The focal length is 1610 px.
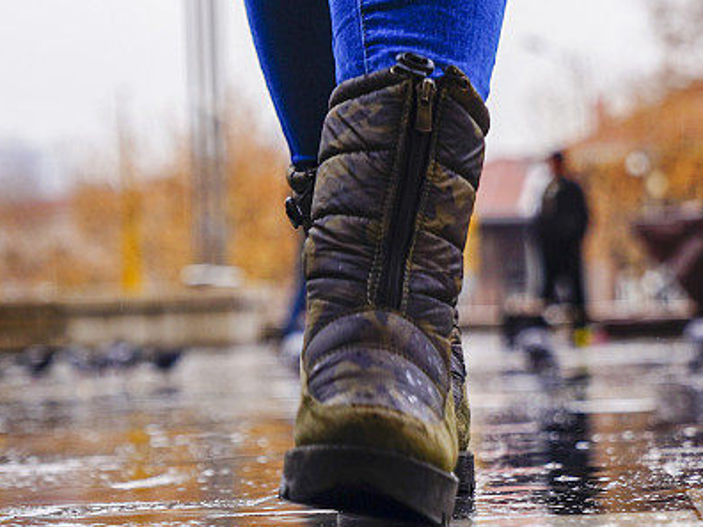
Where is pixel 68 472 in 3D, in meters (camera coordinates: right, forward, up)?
(-0.53, 3.04, -0.39)

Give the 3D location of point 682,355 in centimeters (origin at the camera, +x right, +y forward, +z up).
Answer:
(238, 1145, -66)

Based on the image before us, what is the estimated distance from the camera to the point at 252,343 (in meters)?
21.5

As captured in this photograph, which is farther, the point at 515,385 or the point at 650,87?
the point at 650,87

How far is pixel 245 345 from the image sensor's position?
68.7 feet

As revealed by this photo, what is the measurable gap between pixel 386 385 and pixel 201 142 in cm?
1842

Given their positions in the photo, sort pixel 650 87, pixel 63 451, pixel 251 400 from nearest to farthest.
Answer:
pixel 63 451 → pixel 251 400 → pixel 650 87

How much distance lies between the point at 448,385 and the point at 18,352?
49.5 feet

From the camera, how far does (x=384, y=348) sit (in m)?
2.00

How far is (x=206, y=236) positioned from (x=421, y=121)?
20.3 metres

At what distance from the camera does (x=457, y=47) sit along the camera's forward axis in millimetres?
2168

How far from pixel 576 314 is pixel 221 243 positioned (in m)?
7.17

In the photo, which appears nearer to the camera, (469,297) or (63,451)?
(63,451)

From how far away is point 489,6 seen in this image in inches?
87.1

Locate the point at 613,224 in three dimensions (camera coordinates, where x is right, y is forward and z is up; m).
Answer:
(7.19, 43.96, 1.08)

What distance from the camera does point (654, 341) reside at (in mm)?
19064

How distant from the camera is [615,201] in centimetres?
4295

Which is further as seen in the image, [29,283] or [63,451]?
[29,283]

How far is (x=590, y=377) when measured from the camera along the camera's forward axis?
7.65m

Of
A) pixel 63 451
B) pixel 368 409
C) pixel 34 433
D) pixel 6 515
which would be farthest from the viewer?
pixel 34 433

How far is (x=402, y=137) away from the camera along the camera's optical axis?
208 centimetres

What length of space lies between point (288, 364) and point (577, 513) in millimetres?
8952

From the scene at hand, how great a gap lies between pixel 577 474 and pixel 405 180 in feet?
2.16
